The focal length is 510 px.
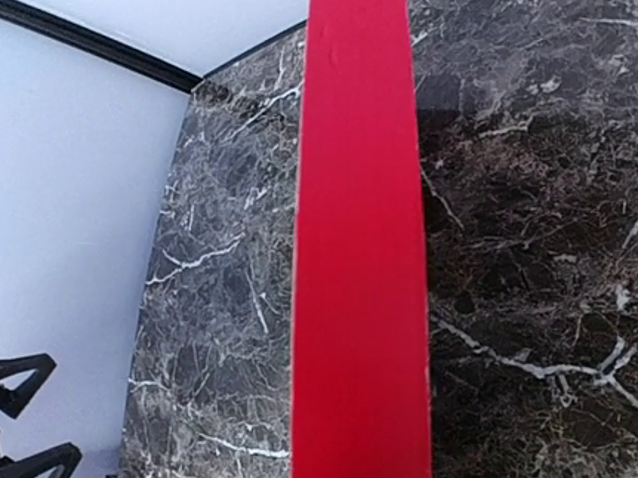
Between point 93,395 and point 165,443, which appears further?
point 93,395

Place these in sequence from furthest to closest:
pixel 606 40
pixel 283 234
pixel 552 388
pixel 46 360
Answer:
pixel 283 234 → pixel 46 360 → pixel 606 40 → pixel 552 388

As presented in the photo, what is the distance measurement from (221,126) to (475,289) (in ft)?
1.616

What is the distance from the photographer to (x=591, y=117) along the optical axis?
0.302m

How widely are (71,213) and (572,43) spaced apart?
74.8 centimetres

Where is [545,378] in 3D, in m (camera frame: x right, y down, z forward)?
(0.140, 0.086, 0.285)

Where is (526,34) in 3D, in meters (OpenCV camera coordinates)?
(0.162, -0.165, 0.358)

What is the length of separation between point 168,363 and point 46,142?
41.3 centimetres

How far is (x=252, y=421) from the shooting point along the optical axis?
0.495 m

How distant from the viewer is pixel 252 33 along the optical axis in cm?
71.1

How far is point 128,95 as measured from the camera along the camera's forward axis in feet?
2.739

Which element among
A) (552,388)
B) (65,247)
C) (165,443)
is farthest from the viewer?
(65,247)

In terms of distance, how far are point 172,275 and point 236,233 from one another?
17.2cm

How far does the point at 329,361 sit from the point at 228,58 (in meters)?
0.808

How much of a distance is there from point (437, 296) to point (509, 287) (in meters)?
0.061

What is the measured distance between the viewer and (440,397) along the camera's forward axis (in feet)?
1.113

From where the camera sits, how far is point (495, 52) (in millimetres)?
377

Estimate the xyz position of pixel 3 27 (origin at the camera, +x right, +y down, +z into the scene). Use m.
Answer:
(-0.527, -0.352, 0.684)

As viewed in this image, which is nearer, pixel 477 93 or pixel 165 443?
pixel 477 93

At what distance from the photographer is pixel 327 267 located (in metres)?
0.085

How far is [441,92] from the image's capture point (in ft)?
1.351

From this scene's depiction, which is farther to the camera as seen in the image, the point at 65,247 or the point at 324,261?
the point at 65,247

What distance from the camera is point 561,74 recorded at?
0.327 metres
